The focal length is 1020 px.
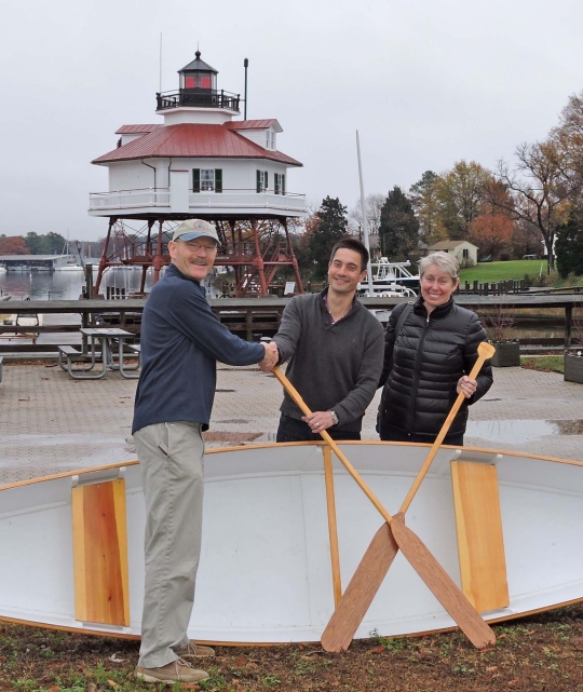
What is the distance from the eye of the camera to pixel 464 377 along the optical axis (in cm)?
562

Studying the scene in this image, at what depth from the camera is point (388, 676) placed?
4812 mm

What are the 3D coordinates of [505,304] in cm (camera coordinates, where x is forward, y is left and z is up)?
(2497, -524, 100)

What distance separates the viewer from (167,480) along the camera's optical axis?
4605 millimetres

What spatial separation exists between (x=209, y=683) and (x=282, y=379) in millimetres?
1522

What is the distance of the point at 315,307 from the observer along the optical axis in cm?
550

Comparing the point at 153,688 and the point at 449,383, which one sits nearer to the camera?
the point at 153,688

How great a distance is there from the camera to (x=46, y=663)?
498 centimetres

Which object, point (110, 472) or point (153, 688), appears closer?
point (153, 688)

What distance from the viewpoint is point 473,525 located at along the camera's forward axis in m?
5.80

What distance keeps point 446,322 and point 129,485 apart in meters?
1.99

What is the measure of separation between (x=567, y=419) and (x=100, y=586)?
9761 millimetres

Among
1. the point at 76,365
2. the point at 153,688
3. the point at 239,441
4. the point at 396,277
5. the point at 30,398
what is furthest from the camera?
the point at 396,277

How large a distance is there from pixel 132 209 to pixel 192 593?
56.4 metres

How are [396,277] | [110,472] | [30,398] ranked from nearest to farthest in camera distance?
[110,472] < [30,398] < [396,277]

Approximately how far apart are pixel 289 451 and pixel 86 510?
44.9 inches

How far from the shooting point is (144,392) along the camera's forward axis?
15.3 ft

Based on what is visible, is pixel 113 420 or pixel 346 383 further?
pixel 113 420

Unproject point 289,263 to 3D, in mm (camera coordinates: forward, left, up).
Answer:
(62312, 99, 5009)

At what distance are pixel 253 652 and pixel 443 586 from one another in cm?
105

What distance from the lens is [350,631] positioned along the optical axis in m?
5.15

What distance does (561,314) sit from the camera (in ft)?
194

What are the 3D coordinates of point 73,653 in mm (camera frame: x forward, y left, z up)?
(5184, 1105, -1563)
